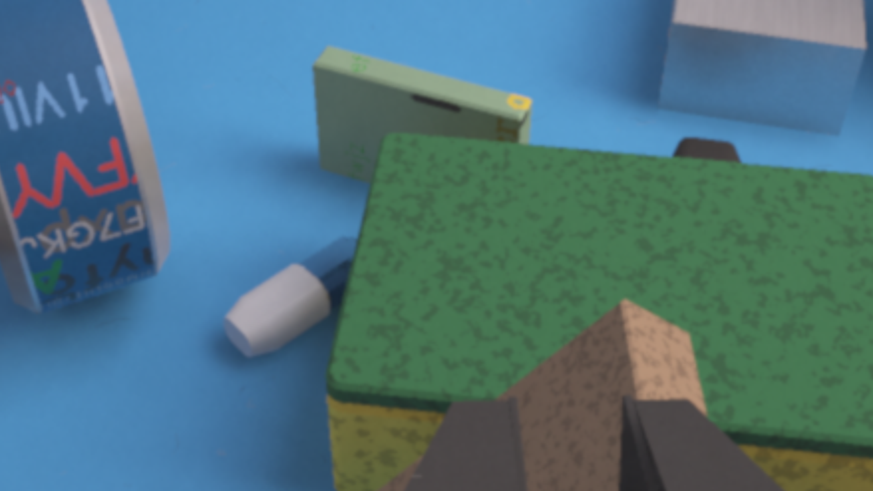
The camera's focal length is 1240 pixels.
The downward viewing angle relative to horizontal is 46 degrees.
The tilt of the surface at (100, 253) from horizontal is 82 degrees.
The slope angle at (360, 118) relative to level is 90 degrees.
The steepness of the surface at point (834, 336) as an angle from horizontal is 0 degrees.
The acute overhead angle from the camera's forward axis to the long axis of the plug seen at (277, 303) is 46 degrees.
